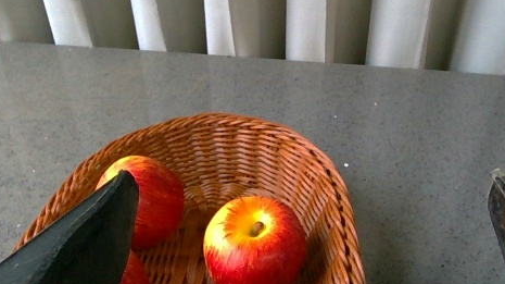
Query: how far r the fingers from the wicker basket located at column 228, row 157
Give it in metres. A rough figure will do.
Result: Approximately 0.34 metres
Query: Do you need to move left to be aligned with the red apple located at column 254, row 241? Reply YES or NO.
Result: YES
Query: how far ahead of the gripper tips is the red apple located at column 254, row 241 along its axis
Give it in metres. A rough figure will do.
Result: Approximately 0.13 metres
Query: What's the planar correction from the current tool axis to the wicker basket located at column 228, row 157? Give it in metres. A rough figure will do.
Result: 0.05 metres to the left, 0.20 metres down
